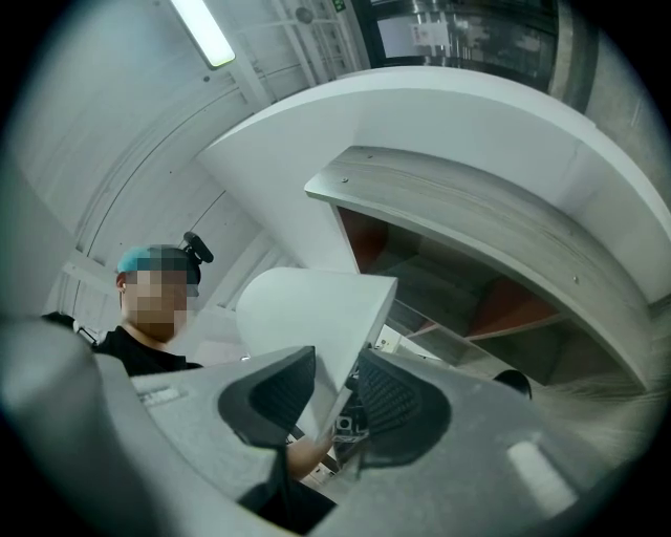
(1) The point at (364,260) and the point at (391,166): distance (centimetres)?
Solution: About 19.6 cm.
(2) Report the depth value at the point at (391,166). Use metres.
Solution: About 0.174 m.
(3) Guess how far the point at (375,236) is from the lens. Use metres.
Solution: About 0.323 m.
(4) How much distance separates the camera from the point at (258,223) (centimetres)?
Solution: About 164.3 cm.
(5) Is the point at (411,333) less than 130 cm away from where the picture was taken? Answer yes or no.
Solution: Yes.
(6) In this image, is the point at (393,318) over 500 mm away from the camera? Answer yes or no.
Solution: Yes.
